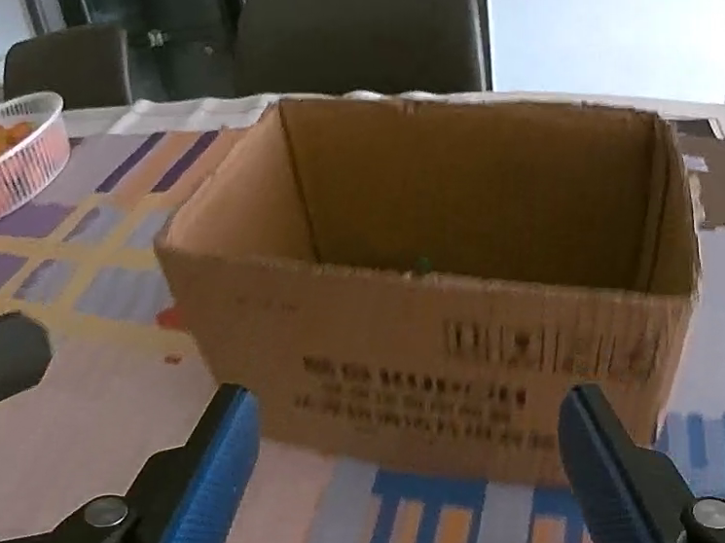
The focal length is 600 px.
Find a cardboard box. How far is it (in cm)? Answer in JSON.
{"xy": [386, 307], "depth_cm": 22.7}
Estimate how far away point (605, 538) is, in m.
0.080
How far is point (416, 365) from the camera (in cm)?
24.5
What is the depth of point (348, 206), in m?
0.389
